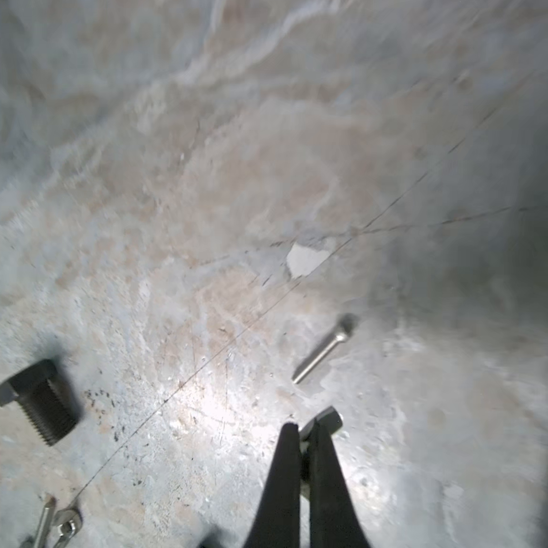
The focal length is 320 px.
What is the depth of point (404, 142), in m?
0.14
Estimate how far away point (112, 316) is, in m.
0.17
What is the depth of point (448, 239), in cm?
14.0
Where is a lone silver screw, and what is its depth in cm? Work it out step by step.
Position in the image: (323, 348)
Edge pixels: (295, 384), (355, 315)
Apparent span = sqrt((355 - 295)^2 + (384 - 315)^2) = 91 px
Physical span ≈ 4.2 cm
Distance from the camera = focal length * physical span / apparent span = 320 * 4.2 / 91 = 14.8 cm
